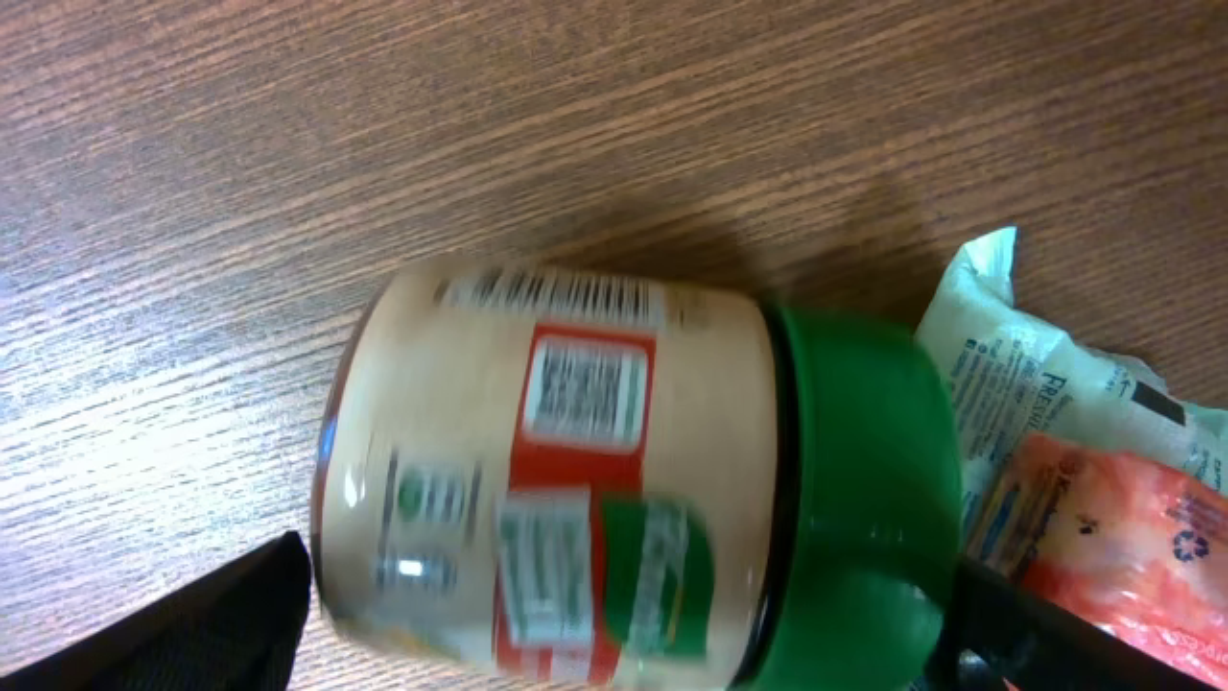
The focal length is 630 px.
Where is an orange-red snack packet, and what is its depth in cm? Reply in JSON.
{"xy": [1102, 530], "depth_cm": 9.2}
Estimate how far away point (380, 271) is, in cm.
14.2
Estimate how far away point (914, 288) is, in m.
0.142
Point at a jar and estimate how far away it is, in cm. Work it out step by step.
Pixel: (637, 492)
Edges: (320, 447), (959, 523)
Size in pixels = √((959 − 320)² + (523 − 447)²) = 644 px
Real size ≈ 8.2 cm
Depth = focal length × real size ÷ size in pixels = 630 × 8.2 ÷ 644 = 8.0 cm
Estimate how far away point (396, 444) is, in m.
0.076
